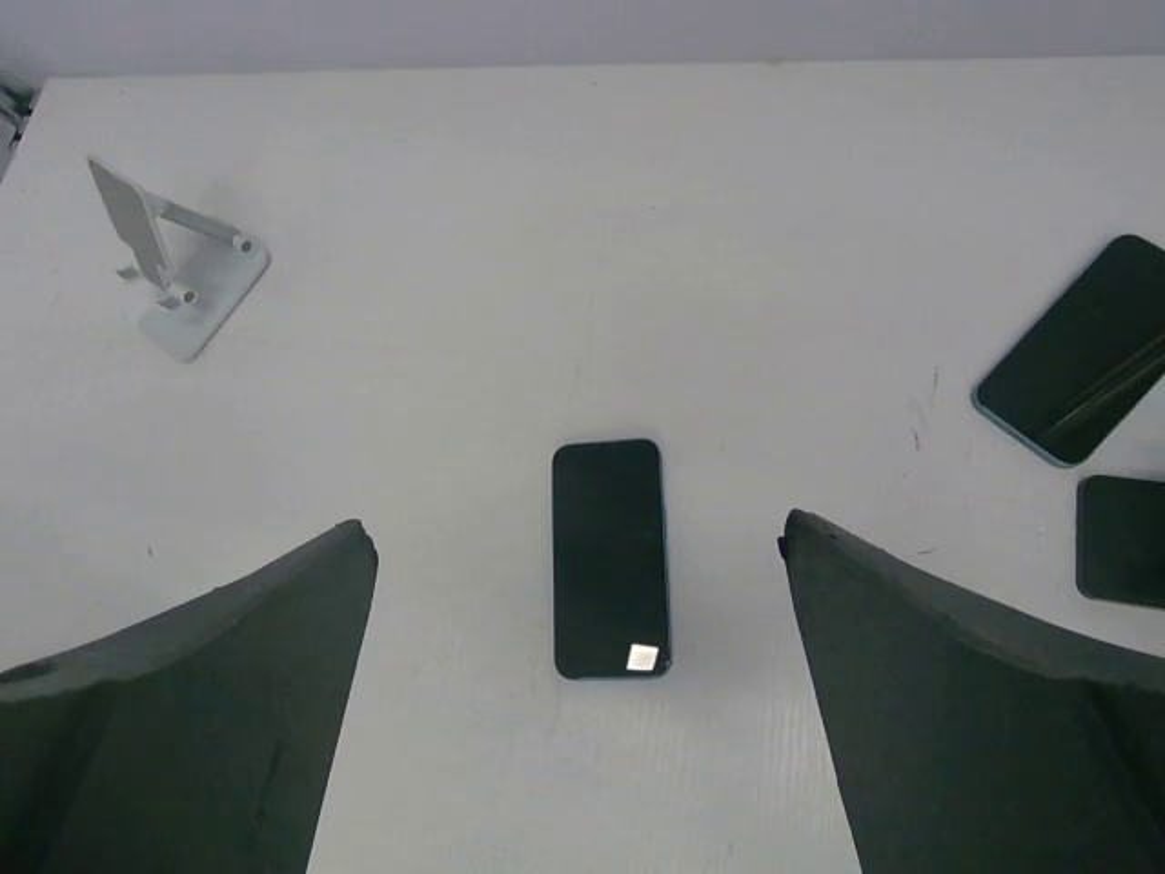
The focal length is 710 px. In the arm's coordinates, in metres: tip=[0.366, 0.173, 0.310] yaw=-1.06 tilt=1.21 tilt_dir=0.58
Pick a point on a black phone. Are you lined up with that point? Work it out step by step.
Black phone: at (1118, 510)
Where the gripper would land if it went straight down: (680, 630)
Offset right in the image ≈ 0.245 m
Offset up in the image ≈ 0.060 m
Image right, in the arm's axes = (cos(yaw), sin(yaw)) = (cos(-1.06), sin(-1.06)) = (0.489, -0.872)
Image up, in the arm's axes = (-sin(yaw), cos(yaw)) = (0.872, 0.489)
Move = offset right × image right + offset up × image up = 0.245 × (0.489, -0.872) + 0.060 × (0.872, 0.489) = (0.172, -0.184) m
New position = tip + move = (0.366, 0.173) + (0.172, -0.184) = (0.538, -0.011) m
Length of the move = √(0.172² + (-0.184)²) = 0.252 m
Lined up (within 0.02 m)? 0.252 ≥ 0.02, so no
